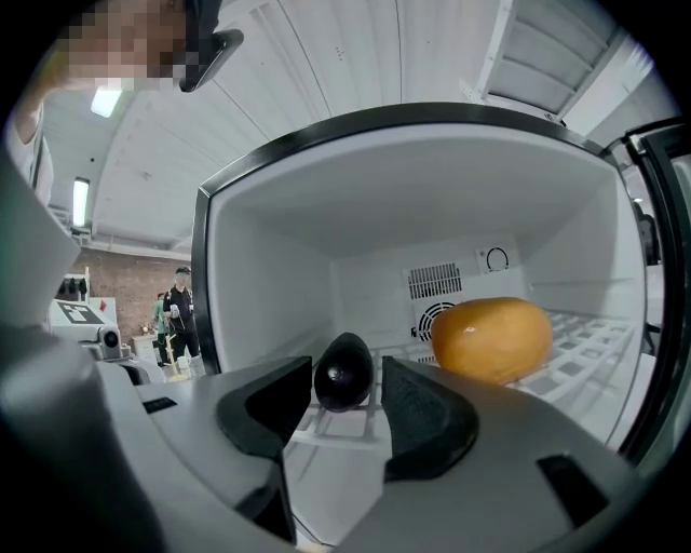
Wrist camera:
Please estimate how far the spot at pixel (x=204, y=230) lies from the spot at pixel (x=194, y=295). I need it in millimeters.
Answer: 42 mm
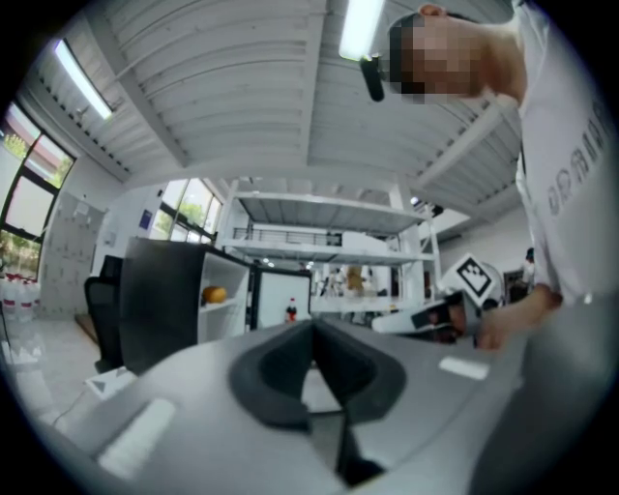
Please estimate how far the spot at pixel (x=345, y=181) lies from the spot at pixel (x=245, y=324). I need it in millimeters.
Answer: 2033 mm
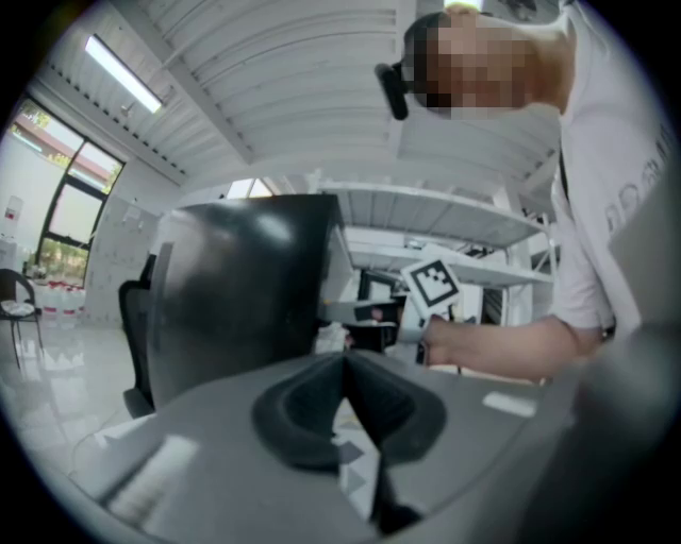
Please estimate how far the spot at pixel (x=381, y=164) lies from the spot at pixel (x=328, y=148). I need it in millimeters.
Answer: 685 mm
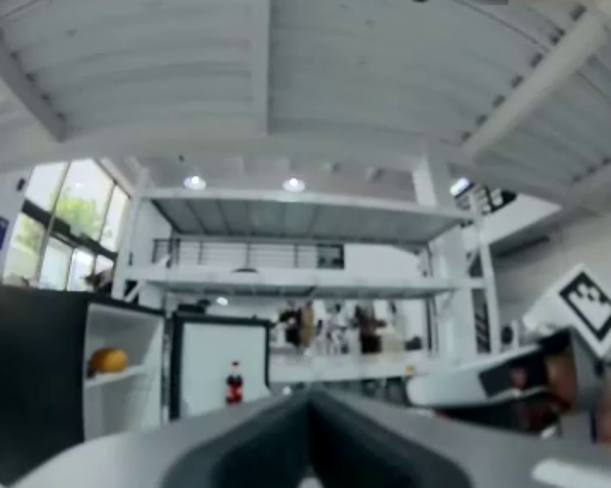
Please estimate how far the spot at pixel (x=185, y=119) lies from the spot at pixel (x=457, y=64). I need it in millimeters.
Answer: 2122 mm
